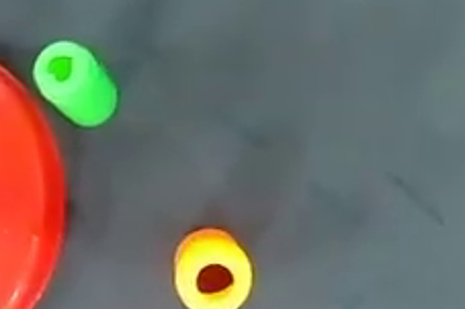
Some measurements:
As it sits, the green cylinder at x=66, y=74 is 5 cm tall.
